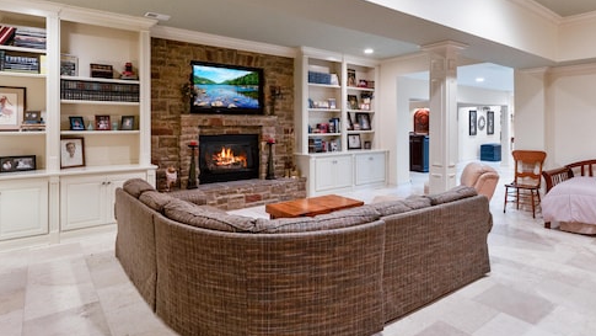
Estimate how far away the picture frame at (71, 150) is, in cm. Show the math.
Edges: (72, 136), (72, 168)
Real size ≈ 38.1 cm
Apparent size = 168 - 136 = 32 px
Focal length ≈ 350 px
Distance = focal length * real size / apparent size = 350 * 38.1 / 32 = 416.7 cm
